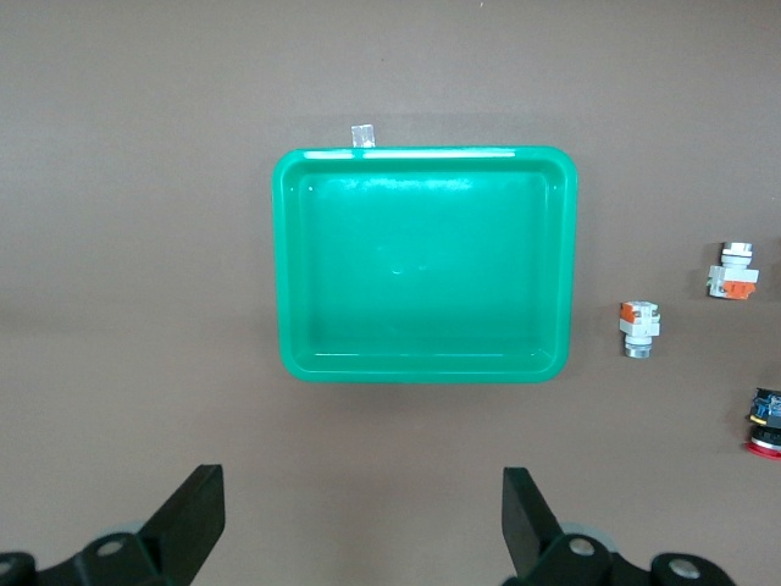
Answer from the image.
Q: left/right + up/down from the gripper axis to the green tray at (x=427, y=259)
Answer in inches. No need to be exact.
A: 2 inches right and 3 inches up
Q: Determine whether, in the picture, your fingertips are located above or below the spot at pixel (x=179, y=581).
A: Above
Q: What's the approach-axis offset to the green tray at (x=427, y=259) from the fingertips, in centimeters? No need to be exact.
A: Roughly 39 centimeters
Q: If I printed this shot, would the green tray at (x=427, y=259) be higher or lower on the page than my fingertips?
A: Higher
